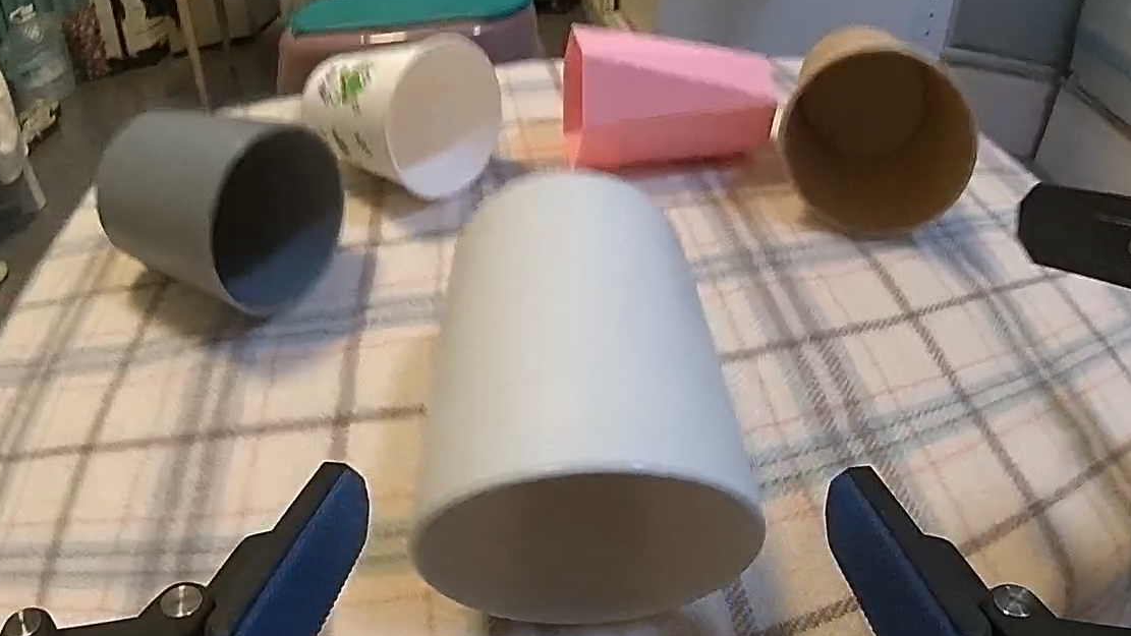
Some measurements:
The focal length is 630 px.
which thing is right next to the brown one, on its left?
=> the pink cup
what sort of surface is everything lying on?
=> it's all lying on a cream plaid cloth.
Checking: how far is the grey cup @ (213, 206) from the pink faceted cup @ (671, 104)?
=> 192 millimeters
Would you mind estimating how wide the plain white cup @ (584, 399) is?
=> 59 millimeters
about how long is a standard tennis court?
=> a tennis court is about 23.8 metres long.
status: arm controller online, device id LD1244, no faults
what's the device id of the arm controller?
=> the device id is LD1244.
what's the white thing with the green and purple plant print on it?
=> a cup lying on its side
